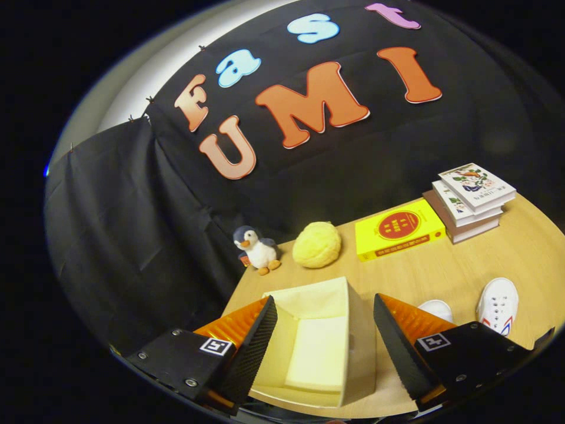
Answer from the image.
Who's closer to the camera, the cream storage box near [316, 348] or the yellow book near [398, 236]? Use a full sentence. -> In the depth comparison of the cream storage box near [316, 348] and the yellow book near [398, 236], the closer one is the cream storage box.
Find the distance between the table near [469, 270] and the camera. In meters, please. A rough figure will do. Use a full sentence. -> The camera is separated from the table near [469, 270] by 0.25 m.
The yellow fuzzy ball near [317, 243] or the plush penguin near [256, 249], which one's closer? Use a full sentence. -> Comparing the plush penguin near [256, 249] with the yellow fuzzy ball near [317, 243], the nearer to the camera is the yellow fuzzy ball.
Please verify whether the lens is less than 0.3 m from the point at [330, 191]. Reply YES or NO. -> NO
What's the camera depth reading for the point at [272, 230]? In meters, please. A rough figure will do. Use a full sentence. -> The point at [272, 230] appears at a camera distance of 1.03 m.
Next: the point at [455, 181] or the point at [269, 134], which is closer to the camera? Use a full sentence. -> Between the point at [455, 181] and the point at [269, 134], the one that comes first in depth is the point at [455, 181].
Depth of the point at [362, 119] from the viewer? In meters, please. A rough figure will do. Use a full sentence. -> The picture puts the point at [362, 119] at a depth of 0.57 m.
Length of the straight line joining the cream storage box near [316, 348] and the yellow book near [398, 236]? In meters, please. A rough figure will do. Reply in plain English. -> Straight-line distance, the cream storage box near [316, 348] to the yellow book near [398, 236]: 0.39 m.
